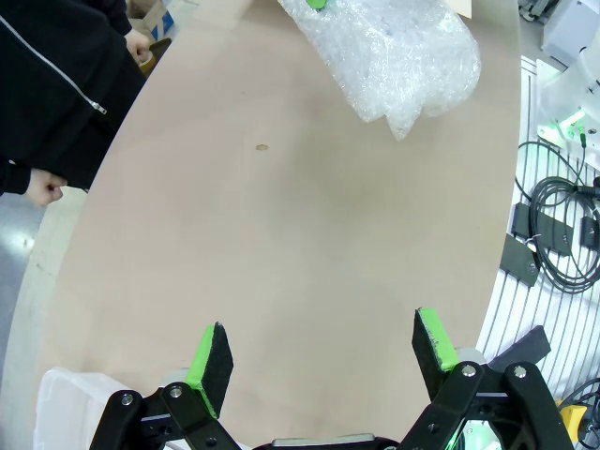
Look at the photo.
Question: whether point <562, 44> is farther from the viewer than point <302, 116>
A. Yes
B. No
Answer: A.

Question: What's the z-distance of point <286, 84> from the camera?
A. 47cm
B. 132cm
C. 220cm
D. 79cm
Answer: A.

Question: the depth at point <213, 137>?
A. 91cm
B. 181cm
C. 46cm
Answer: C.

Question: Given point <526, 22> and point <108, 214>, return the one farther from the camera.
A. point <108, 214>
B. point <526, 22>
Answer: B.

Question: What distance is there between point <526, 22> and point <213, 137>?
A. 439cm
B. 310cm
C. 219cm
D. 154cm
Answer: C.

